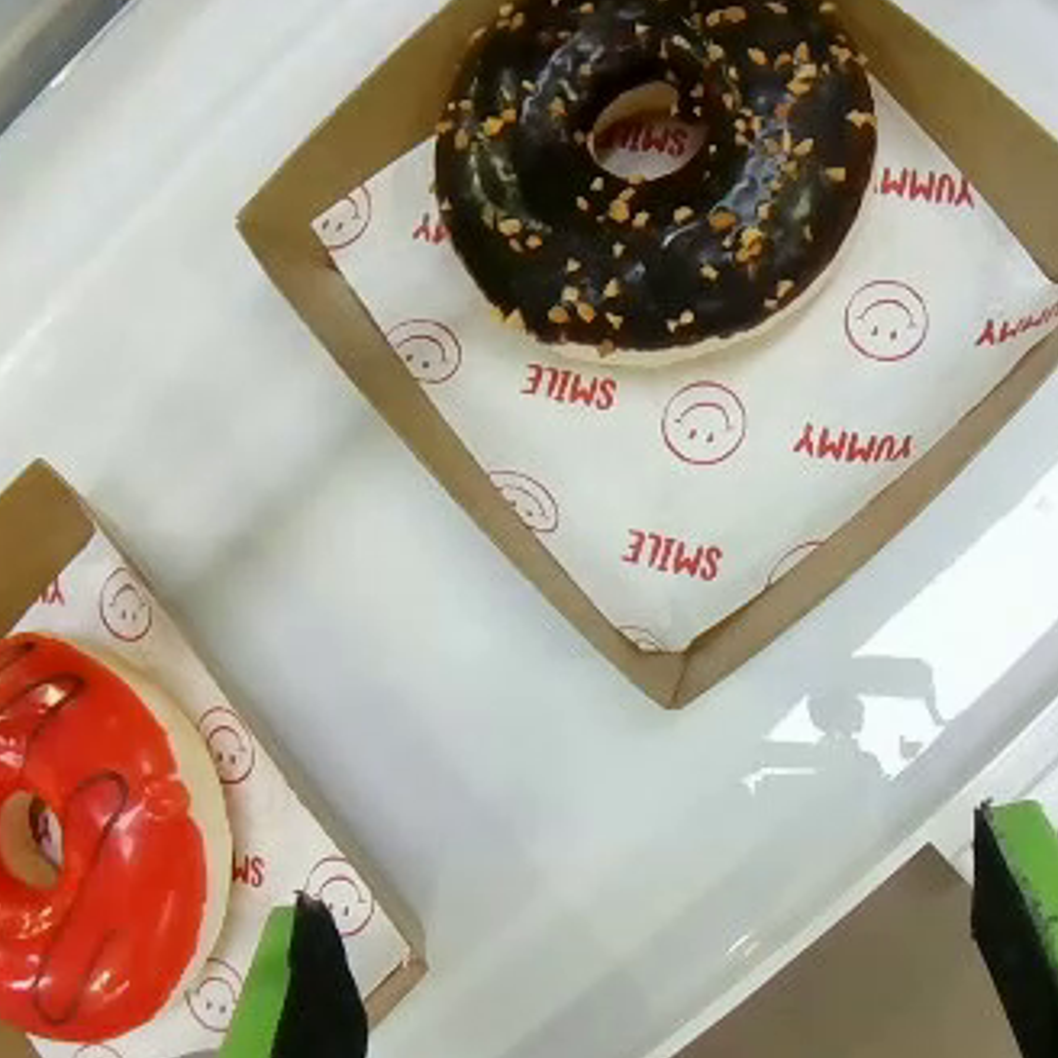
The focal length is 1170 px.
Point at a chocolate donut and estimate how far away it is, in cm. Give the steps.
Location: (595, 259)
Endpoints: (438, 177), (872, 115)
Span in the image = sqrt((872 - 438)^2 + (177 - 115)^2) = 438 px
Actual span ≈ 8.8 cm
Depth = focal length * actual span / span in the image = 1170 * 8.8 / 438 = 23.5 cm
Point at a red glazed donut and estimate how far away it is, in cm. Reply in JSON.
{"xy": [79, 953], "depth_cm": 23.1}
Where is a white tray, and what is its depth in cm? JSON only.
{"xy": [611, 862], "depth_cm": 23.5}
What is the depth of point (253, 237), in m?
0.237
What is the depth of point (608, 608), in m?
0.239
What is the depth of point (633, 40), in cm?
22.5
